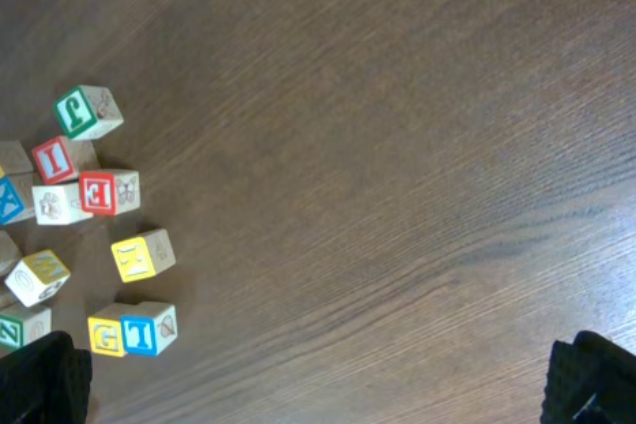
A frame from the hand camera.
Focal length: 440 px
**Question:** Reading the camera's view from left to right, is the gripper reached before the green-faced cube at pixel (86, 109)?
[1] no
[2] yes
**Answer:** 1

**Question:** If a scanner read this picture from top to bottom, which of the green-faced cube at pixel (86, 109) or the red-faced cube at pixel (106, 186) would get scanned last?
[1] the red-faced cube
[2] the green-faced cube
**Answer:** 1

